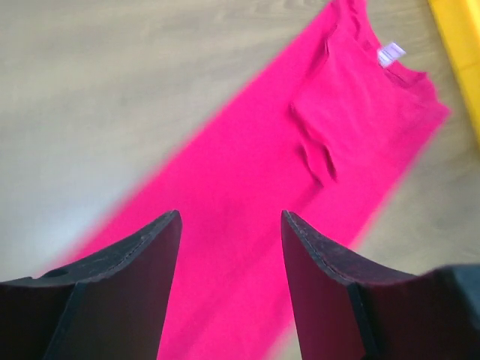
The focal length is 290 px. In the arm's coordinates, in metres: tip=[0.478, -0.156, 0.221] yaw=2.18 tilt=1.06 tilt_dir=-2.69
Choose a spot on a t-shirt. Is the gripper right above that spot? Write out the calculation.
T-shirt: at (300, 151)
Spot straight below the gripper: (191, 223)
Error right in the picture ≈ 0.135 m
Error up in the picture ≈ 0.091 m
Picture right, in the arm's axes = (cos(yaw), sin(yaw)) = (cos(2.18), sin(2.18)) = (-0.572, 0.820)
Picture up, in the arm's axes = (-sin(yaw), cos(yaw)) = (-0.820, -0.572)
Move = error right × picture right + error up × picture up = 0.135 × (-0.572, 0.820) + 0.091 × (-0.820, -0.572) = (-0.152, 0.059) m
New position = tip + move = (0.478, -0.156) + (-0.152, 0.059) = (0.326, -0.097) m
Length of the move = √((-0.152)² + 0.059²) = 0.163 m
Lined up (within 0.02 m)? 0.163 ≥ 0.02, so no
